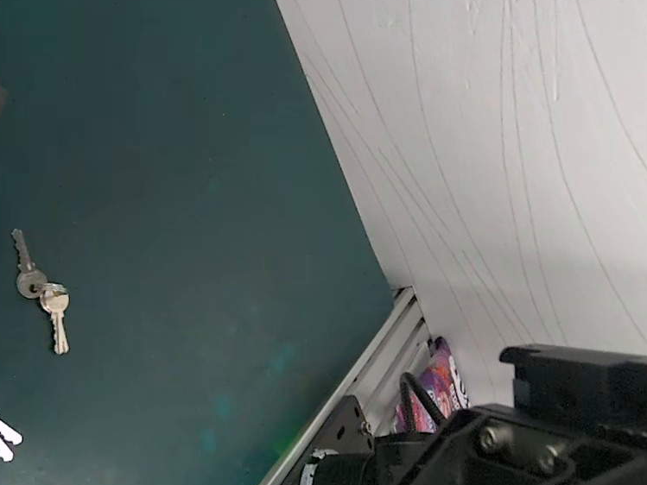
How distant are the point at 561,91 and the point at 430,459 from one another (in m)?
0.518

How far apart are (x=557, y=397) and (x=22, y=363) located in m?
0.287

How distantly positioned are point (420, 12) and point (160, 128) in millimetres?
327

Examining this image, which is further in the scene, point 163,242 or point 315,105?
point 315,105

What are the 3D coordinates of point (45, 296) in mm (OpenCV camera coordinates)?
(-169, 30, 342)

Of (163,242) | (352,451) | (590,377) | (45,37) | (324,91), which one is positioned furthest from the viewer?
(324,91)

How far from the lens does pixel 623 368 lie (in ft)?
0.527

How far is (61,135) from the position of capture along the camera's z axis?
14.93 inches

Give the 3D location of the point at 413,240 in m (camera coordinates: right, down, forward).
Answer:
(0.109, -0.003, 0.732)

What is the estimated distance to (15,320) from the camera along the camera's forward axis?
12.91 inches

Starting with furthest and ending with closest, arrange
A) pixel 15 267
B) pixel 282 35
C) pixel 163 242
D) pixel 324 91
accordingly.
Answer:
1. pixel 324 91
2. pixel 282 35
3. pixel 163 242
4. pixel 15 267

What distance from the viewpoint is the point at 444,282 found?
0.731 m

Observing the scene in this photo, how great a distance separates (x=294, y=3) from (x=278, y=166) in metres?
0.229

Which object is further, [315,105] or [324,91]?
[324,91]

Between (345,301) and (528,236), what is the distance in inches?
8.66

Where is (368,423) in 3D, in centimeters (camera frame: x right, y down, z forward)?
(4.3, 16.9, 58.3)

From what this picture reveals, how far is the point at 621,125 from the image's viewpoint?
1.925 ft

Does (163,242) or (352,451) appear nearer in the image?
(163,242)

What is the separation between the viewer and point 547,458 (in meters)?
0.155

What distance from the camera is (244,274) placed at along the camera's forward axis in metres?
0.497

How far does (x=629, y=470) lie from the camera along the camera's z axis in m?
0.134

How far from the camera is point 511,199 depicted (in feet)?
2.161

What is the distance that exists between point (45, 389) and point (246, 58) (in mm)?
353
